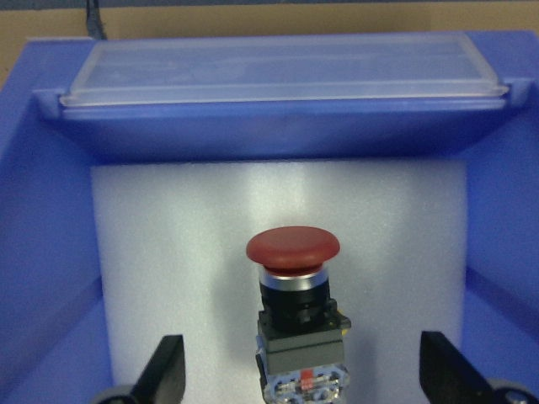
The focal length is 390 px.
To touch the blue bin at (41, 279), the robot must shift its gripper 9.2cm to the left, 3.3cm up and 2.0cm back.
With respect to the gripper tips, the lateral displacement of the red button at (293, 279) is 0.3cm to the left.
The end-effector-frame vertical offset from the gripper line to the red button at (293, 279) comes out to 2.7cm up.
